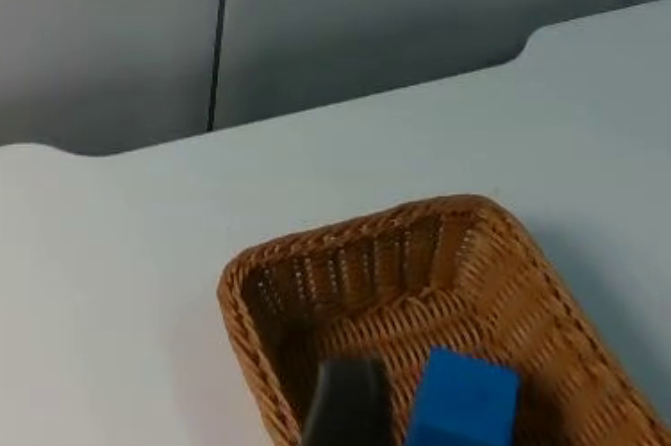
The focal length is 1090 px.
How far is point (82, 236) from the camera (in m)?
0.704
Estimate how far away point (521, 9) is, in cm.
92.3
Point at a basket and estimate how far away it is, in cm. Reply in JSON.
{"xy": [252, 325], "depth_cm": 59.5}
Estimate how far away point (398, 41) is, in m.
0.886
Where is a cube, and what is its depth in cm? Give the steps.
Position in the image: (463, 418)
Endpoints: (415, 405), (513, 435)
Apparent size = sqrt((513 - 415)**2 + (435 - 405)**2) = 102 px
True size ~ 5.2 cm
Depth = focal length * true size / apparent size = 1090 * 5.2 / 102 = 55.6 cm
